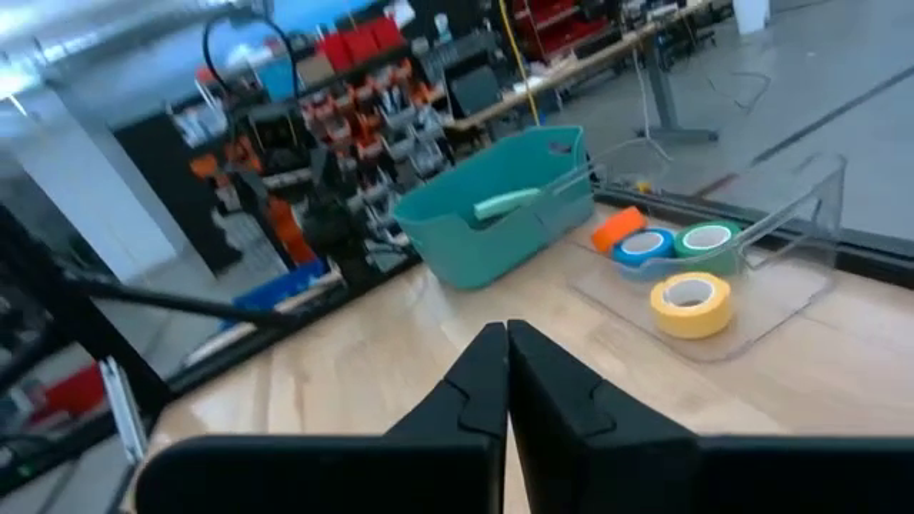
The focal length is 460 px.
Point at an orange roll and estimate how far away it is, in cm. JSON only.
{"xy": [619, 226], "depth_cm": 50.6}
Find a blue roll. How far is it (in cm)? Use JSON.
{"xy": [644, 246], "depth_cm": 49.0}
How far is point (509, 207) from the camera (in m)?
0.719
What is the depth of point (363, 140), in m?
2.351
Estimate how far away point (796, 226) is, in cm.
41.2
